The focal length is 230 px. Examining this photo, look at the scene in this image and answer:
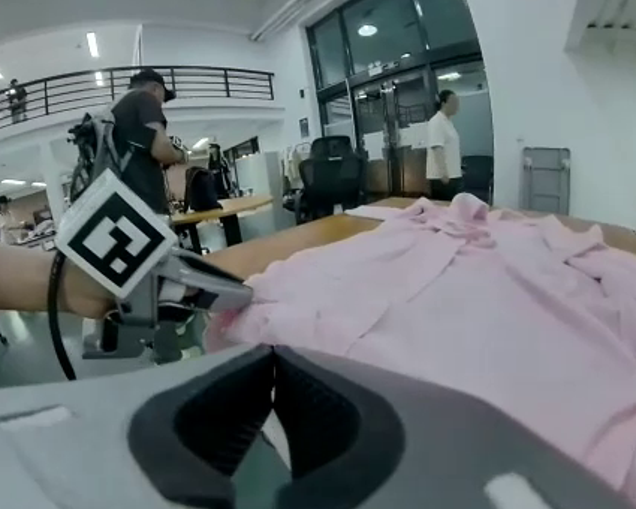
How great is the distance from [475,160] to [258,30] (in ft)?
18.517

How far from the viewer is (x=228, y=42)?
3.842 m

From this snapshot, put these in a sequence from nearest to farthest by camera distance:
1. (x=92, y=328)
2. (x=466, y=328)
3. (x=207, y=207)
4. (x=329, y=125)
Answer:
1. (x=92, y=328)
2. (x=466, y=328)
3. (x=207, y=207)
4. (x=329, y=125)

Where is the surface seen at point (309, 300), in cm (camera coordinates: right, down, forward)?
(-1.2, 6.4, 31.4)

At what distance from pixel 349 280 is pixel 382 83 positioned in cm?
472.8

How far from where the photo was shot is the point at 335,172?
1598mm

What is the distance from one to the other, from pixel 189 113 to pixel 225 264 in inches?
192.20

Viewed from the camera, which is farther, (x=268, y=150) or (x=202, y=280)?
(x=268, y=150)

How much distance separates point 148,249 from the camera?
13.7cm

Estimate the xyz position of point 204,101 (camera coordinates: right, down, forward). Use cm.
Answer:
(-226.4, -320.1, 366.2)

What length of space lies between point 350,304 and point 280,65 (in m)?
6.493

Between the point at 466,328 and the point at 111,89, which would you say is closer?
the point at 466,328

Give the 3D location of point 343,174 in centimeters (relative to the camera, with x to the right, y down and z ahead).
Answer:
(19.9, -58.6, 161.5)

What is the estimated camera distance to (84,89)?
7.122ft

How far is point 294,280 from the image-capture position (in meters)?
0.363

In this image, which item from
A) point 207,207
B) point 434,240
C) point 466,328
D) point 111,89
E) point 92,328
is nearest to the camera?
point 92,328

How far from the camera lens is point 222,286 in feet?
0.696

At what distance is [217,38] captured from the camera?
3640 mm

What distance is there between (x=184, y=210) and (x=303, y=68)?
480.5 cm

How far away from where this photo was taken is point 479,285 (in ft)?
1.015

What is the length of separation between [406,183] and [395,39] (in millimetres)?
2730

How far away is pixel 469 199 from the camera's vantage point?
0.586 meters

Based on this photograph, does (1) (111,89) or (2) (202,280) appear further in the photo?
(1) (111,89)
